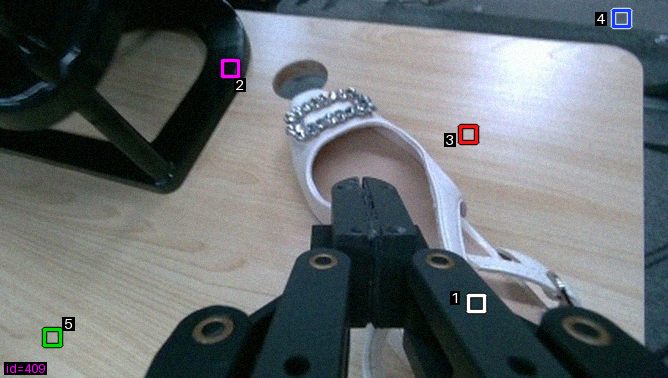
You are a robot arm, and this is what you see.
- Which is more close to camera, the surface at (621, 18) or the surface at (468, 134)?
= surface at (468, 134)
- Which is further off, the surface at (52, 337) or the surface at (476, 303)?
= surface at (52, 337)
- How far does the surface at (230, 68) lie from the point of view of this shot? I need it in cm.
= 30.7
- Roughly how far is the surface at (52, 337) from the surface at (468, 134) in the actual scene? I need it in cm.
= 30.7
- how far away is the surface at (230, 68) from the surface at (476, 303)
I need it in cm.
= 30.1
